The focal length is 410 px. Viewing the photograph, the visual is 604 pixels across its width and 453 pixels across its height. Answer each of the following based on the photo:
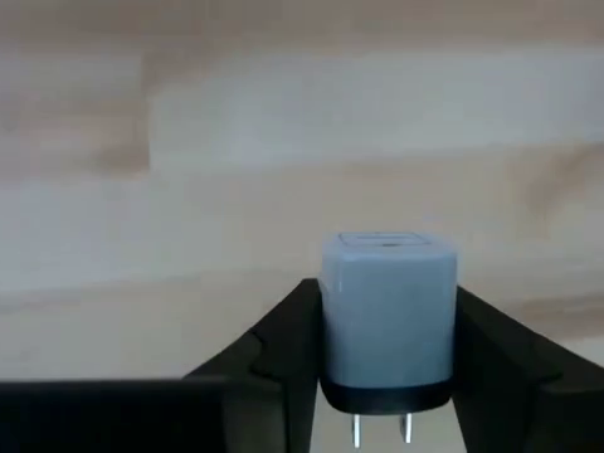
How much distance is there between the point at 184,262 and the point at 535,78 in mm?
172

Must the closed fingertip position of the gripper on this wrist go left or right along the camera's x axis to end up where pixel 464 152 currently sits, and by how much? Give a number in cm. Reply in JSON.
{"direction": "right", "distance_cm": 5.0}

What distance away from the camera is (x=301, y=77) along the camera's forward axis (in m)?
0.17

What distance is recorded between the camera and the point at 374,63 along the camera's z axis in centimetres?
17.0

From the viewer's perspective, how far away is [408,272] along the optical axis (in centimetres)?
7.9

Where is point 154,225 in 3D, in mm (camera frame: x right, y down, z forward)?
(-57, 0, 164)

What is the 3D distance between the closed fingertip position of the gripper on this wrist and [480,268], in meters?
0.09

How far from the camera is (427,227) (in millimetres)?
170

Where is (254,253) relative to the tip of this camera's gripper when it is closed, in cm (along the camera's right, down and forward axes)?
(-4.0, -0.8, 5.8)

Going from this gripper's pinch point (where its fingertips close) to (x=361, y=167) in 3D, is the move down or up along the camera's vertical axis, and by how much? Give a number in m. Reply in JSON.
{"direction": "up", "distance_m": 0.044}

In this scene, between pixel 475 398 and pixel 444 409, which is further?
pixel 444 409

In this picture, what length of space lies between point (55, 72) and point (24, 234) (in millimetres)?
62

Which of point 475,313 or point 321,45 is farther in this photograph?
point 321,45

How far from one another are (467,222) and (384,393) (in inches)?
4.41

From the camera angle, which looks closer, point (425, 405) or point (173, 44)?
point (425, 405)

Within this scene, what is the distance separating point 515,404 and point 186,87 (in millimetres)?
155

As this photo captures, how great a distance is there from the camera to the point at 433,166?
6.71 inches

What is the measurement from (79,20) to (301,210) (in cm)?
11.1

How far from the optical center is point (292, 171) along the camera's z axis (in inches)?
6.58

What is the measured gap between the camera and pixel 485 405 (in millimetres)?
71

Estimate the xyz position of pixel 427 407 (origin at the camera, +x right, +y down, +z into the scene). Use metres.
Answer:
(0.026, 0.037, 0.081)

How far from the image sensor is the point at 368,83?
0.17 meters

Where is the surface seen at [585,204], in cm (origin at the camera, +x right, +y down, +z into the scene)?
(13.0, -1.0, 17.4)

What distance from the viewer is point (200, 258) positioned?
0.540 ft

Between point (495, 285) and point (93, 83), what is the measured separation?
0.18m
